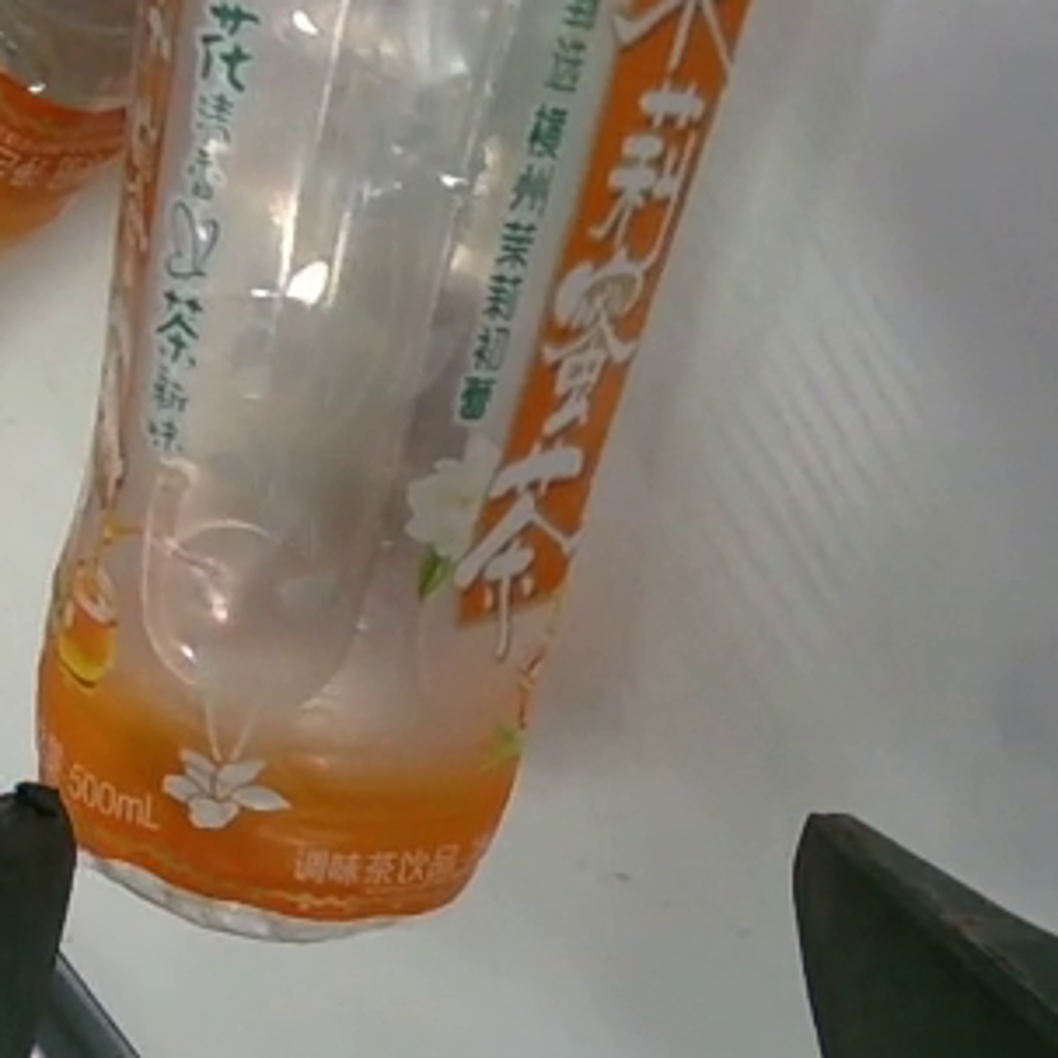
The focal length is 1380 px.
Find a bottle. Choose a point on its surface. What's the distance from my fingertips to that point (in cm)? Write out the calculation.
Where the fingertips would meet: pixel (424, 837), depth ≈ 14.9 cm
Bottle: pixel (434, 54), depth ≈ 12.0 cm
Ahead = object depth − fingertip depth = 12.0 − 14.9 = -2.9 cm
Right of the fingertips ≈ 0.2 cm
Down from the fingertips ≈ -7.2 cm
Distance = √(ahead² + right² + down²) = √((-2.9)² + 0.2² + (-7.2)²) = 7.8 cm
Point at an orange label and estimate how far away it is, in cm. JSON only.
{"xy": [675, 33], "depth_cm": 12.6}
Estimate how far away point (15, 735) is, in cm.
26.5
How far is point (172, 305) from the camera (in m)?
0.14
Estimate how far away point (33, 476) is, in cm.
23.6
